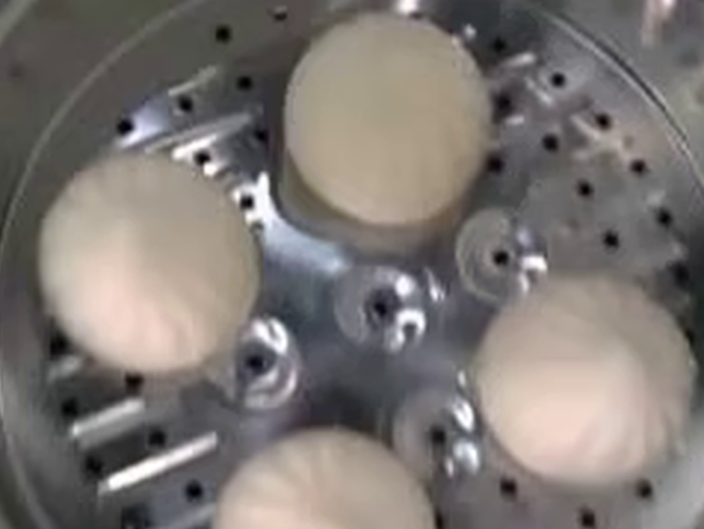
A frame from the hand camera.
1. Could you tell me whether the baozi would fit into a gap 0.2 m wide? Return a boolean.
True
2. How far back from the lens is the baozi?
0.341 m
